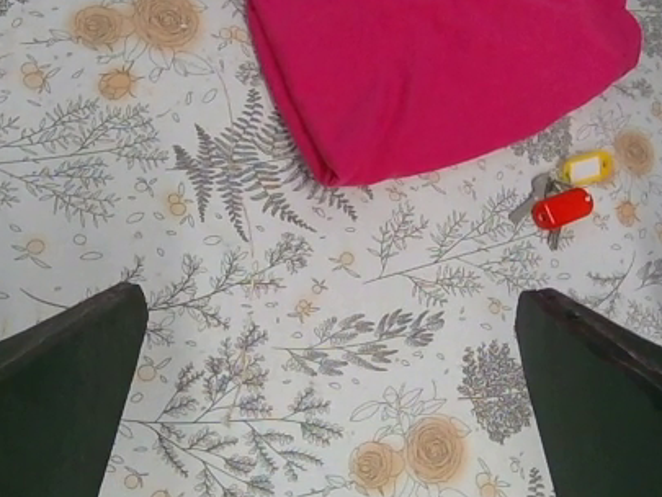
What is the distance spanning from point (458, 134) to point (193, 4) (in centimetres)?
19.5

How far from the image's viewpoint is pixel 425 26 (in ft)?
1.429

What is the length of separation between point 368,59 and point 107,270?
211 millimetres

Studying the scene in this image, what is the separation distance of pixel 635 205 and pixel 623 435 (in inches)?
17.03

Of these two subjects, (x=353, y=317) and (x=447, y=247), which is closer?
(x=353, y=317)

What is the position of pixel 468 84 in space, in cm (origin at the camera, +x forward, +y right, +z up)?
(43.9, 9.6, 11.5)

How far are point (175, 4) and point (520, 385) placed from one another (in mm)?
331

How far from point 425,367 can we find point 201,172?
18.1cm

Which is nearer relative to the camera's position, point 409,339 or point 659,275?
point 409,339

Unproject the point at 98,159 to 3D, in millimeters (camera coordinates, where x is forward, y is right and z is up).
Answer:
(362, -132, 51)

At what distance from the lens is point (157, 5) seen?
395 mm

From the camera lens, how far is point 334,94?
1.310 feet

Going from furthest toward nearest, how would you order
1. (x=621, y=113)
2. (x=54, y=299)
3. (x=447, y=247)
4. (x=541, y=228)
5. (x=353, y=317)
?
(x=621, y=113)
(x=541, y=228)
(x=447, y=247)
(x=353, y=317)
(x=54, y=299)

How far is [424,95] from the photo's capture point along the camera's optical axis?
42.4cm

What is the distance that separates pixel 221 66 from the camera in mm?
399

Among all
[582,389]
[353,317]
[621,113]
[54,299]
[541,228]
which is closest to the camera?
[582,389]

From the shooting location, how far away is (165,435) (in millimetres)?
341

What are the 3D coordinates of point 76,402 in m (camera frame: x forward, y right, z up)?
(0.115, -0.045, -0.027)

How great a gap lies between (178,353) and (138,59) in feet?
0.585

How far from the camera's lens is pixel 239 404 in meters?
0.356

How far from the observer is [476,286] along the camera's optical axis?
42.2 cm

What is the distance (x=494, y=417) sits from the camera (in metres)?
0.404

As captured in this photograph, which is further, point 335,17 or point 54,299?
point 335,17
